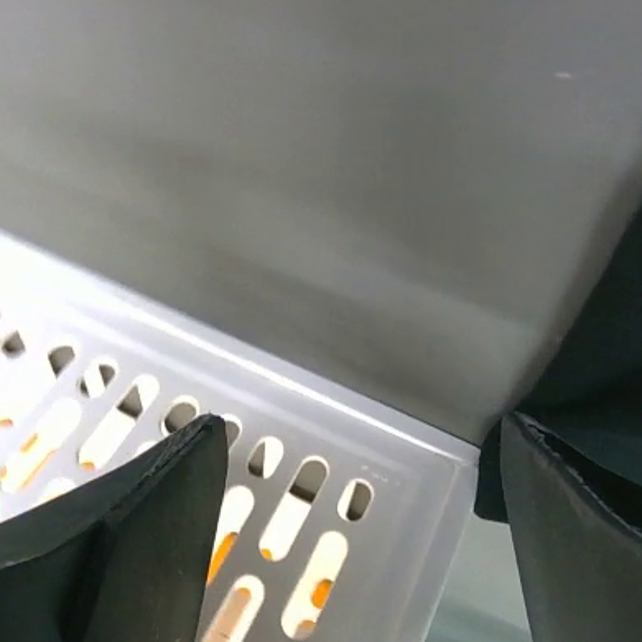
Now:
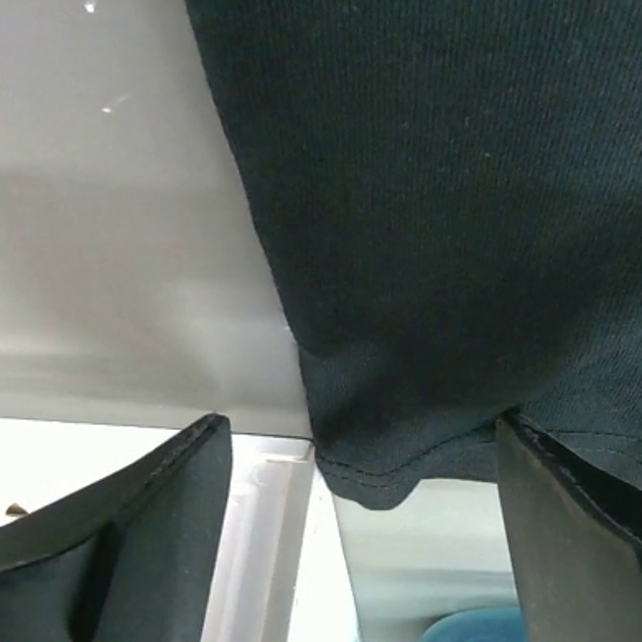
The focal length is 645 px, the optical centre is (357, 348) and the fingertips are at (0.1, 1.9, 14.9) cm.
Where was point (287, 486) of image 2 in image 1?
[451, 487]
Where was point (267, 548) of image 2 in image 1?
[422, 538]
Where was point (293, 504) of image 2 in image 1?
[454, 506]
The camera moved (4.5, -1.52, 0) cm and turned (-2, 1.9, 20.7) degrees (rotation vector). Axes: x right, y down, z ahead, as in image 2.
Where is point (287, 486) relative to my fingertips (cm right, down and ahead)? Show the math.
Match in image 1: (451, 487)
Lens distortion: small
Corrected for the turn = (451, 487) rotated by (2, -1.9, -20.7) degrees = (468, 426)
Disparity in x = 468 - 287 = 181 px
Pixels from centre = 468 - 357 = 111 px
Depth = (focal length * move right - pixels from centre * move ahead) / disparity = (645 * 4.5 - 111 * 0) / 181 = (2902.5 - 0) / 181 = 2902.5 / 181 = 16.0 cm
Right of the camera = (x - centre x) * depth / focal length = (287 - 357) * 16.0 / 645 = -1.7 cm
Down from the camera = (y - centre y) * depth / focal length = (486 - 348) * 16.0 / 645 = 3.4 cm
Offset = (right, down, depth) - fingertips = (-1.7, 3.4, 16.0) - (0.1, 1.9, 14.9) = (-1.8, 1.5, 1.1) cm
If I closed now, would that point be between the fingertips? maybe
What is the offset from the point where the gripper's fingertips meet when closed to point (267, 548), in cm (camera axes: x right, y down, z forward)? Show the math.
Match in image 1: (422, 538)
Lens distortion: small
Corrected for the turn = (422, 538) rotated by (2, -1.9, -20.7) degrees = (459, 483)
Disparity in x = 459 - 267 = 192 px
Pixels from centre = 459 - 357 = 102 px
Depth = (focal length * move right - pixels from centre * move ahead) / disparity = (645 * 4.5 - 102 * 0) / 192 = (2902.5 - 0) / 192 = 2902.5 / 192 = 15.1 cm
Right of the camera = (x - centre x) * depth / focal length = (267 - 357) * 15.1 / 645 = -2.1 cm
Down from the camera = (y - centre y) * depth / focal length = (548 - 348) * 15.1 / 645 = 4.7 cm
Offset = (right, down, depth) - fingertips = (-2.1, 4.7, 15.1) - (0.1, 1.9, 14.9) = (-2.2, 2.8, 0.2) cm
If I closed now, would that point be between the fingertips? no
